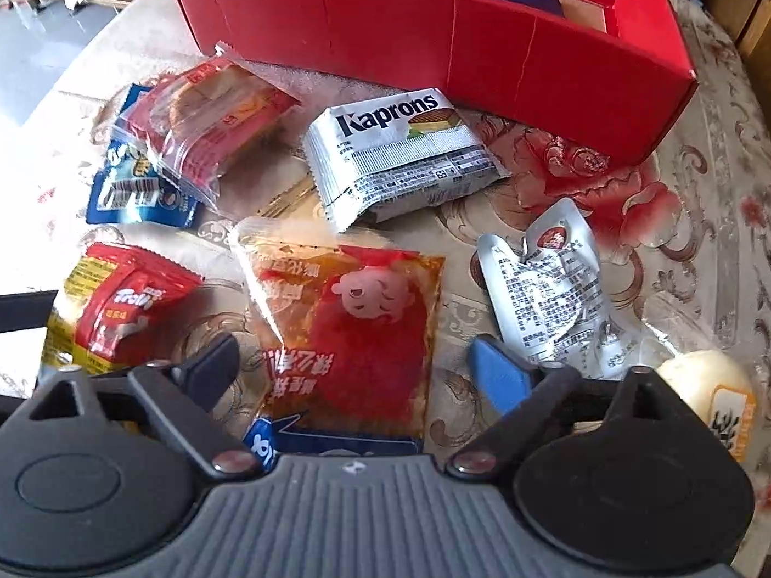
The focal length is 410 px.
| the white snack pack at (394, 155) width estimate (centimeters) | 8 |
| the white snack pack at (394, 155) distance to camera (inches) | 7 |
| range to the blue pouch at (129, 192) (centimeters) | 18 |
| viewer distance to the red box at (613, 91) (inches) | 6 |
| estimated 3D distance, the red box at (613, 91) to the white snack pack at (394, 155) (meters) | 0.11 |
